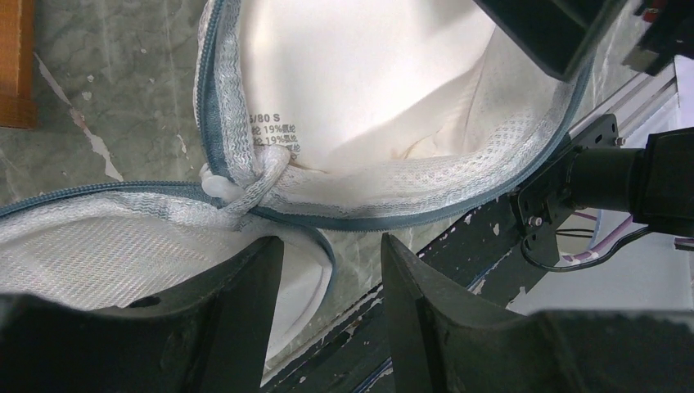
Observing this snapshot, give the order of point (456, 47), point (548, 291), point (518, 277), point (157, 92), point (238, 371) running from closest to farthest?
point (238, 371) → point (456, 47) → point (157, 92) → point (518, 277) → point (548, 291)

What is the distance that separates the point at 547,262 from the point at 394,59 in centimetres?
33.4

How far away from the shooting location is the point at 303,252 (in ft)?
0.523

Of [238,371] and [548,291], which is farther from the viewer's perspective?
[548,291]

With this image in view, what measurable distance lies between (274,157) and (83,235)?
0.066m

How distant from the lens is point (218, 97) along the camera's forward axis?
0.111 m

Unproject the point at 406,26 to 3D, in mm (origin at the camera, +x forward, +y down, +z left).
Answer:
(139, -68, -24)

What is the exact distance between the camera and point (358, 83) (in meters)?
0.138

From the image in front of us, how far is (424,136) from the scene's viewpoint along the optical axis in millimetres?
158

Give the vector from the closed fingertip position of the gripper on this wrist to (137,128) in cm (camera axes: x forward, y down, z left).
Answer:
(3.6, -5.5, 10.4)

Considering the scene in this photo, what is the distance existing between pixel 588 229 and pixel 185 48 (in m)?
0.457

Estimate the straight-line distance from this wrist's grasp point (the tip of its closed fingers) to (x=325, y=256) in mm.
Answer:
24

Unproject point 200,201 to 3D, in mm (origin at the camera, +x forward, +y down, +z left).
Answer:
(114, 1, 47)

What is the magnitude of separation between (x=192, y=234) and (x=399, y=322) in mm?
75

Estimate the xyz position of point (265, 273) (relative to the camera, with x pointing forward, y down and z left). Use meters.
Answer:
(0.117, 0.025, 0.027)

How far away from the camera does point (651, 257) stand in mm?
526

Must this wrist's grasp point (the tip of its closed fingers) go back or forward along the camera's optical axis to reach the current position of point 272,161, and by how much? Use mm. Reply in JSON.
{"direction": "back", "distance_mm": 29}

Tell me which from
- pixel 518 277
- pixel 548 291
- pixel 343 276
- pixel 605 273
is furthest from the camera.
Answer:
pixel 605 273

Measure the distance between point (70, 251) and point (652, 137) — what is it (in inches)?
16.65

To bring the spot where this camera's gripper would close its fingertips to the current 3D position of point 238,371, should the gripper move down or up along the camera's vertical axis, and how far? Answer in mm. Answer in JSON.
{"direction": "down", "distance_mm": 27}

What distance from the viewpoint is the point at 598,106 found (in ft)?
1.352

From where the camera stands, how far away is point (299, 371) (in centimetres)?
24.8

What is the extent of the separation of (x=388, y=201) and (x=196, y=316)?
0.080 meters

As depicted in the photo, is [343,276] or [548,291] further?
[548,291]

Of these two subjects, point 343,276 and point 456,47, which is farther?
point 343,276

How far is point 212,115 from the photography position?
4.40 inches

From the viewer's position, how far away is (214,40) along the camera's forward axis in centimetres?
10.6
